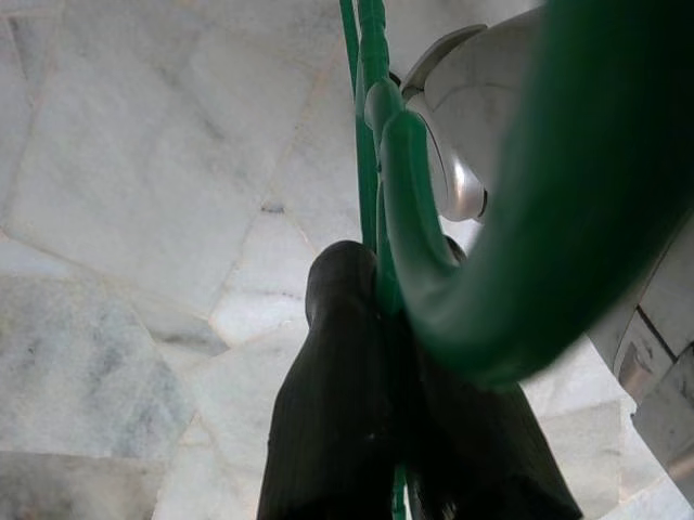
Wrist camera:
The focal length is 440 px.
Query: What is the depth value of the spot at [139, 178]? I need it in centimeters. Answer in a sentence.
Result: The spot at [139, 178] sits 62.0 cm from the camera.
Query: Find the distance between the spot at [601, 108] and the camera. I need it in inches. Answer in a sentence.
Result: The distance from the camera to the spot at [601, 108] is 2.6 in.
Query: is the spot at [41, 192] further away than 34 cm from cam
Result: yes
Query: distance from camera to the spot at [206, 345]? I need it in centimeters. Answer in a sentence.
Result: The camera is separated from the spot at [206, 345] by 70.1 cm.
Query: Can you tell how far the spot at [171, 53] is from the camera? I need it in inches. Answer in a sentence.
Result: The spot at [171, 53] is at a depth of 22.3 in.
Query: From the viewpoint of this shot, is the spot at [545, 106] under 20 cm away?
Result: yes
